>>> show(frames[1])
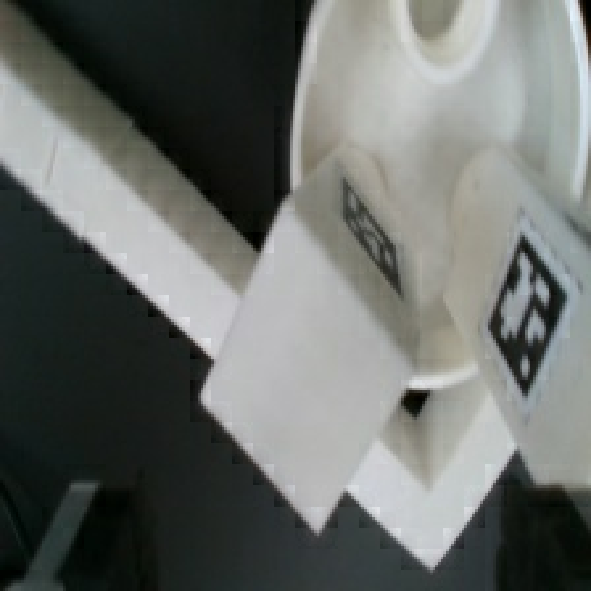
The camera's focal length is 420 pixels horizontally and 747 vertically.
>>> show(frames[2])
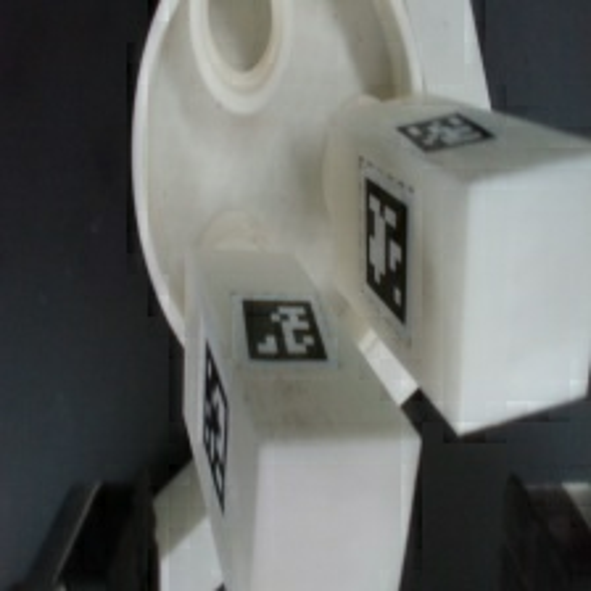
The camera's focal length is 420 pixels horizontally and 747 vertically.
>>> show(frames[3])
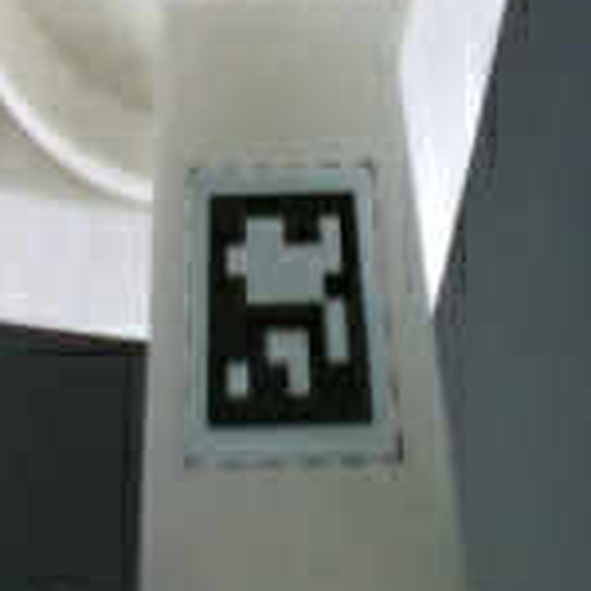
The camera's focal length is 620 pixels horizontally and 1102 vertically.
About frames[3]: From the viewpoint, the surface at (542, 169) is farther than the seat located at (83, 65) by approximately 4.1 centimetres.
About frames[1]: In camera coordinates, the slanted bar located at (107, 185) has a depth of 15.1 centimetres.
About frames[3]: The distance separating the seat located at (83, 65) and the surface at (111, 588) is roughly 11.7 centimetres.
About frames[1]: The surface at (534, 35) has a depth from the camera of 15.3 centimetres.
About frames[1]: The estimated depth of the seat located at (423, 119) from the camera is 16.4 centimetres.
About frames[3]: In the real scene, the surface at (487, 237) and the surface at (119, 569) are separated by 13.9 centimetres, point to point.
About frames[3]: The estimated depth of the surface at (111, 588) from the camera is 21.8 centimetres.
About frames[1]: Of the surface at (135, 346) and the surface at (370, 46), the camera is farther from the surface at (135, 346).
